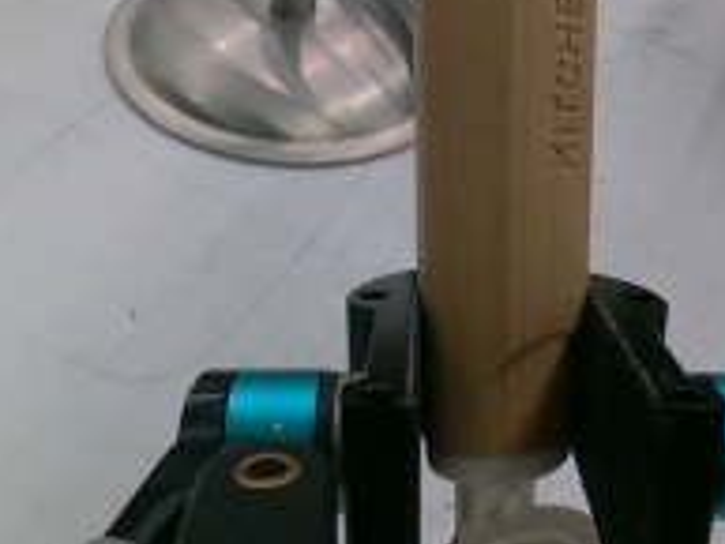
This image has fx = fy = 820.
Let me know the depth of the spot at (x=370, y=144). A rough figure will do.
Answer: 31 cm from the camera.
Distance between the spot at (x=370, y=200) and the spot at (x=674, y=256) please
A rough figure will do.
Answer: Around 11 cm, point to point.
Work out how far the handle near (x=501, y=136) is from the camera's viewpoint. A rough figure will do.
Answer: Close to 9 cm.
